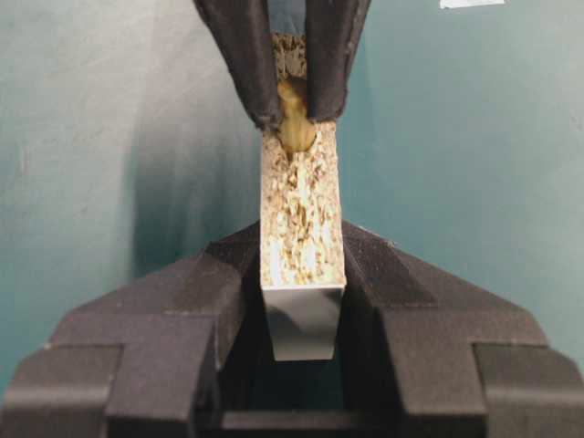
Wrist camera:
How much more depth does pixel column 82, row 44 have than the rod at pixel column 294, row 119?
85 millimetres

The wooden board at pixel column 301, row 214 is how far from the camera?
125 millimetres

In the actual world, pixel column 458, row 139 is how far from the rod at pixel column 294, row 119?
82 millimetres

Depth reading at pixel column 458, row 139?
197 millimetres

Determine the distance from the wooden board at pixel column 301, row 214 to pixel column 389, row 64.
109 millimetres

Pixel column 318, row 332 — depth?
159 millimetres

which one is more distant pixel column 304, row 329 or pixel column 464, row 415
pixel column 304, row 329

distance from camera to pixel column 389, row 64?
213 millimetres

